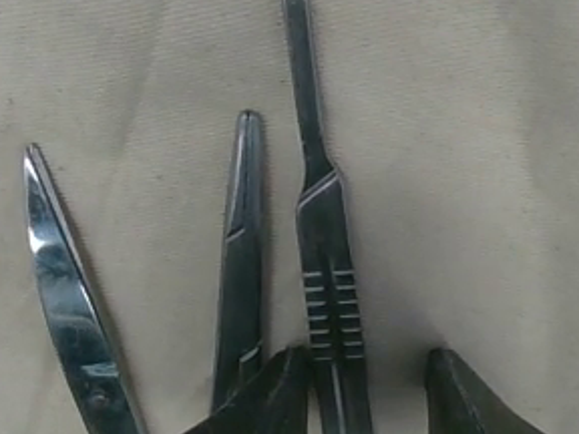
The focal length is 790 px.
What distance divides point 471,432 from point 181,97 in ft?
0.219

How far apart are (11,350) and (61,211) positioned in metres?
0.033

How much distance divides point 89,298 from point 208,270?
22 millimetres

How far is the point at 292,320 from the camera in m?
0.142

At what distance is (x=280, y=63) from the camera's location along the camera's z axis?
121mm

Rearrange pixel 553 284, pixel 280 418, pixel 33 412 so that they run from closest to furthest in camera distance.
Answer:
1. pixel 280 418
2. pixel 553 284
3. pixel 33 412

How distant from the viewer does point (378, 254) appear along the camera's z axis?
0.440 ft

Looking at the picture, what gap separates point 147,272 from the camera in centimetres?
14.1

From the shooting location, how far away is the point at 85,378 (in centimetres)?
15.0

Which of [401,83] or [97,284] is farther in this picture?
[97,284]

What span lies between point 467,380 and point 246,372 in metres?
0.045

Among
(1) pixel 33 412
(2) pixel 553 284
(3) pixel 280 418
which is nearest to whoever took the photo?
(3) pixel 280 418

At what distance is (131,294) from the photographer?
0.469 ft

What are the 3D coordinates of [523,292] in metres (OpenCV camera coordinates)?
(0.041, 0.013, 0.134)

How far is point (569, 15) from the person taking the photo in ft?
0.373

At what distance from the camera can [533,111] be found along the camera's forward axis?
0.120 metres

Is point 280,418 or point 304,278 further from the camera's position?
point 304,278

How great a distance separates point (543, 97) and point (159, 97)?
0.193 ft

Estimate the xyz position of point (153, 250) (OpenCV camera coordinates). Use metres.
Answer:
(-0.023, 0.006, 0.138)

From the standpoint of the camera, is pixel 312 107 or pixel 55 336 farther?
pixel 55 336

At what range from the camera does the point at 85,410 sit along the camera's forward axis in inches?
6.05

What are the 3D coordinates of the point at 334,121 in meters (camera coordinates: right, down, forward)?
(0.007, -0.015, 0.125)
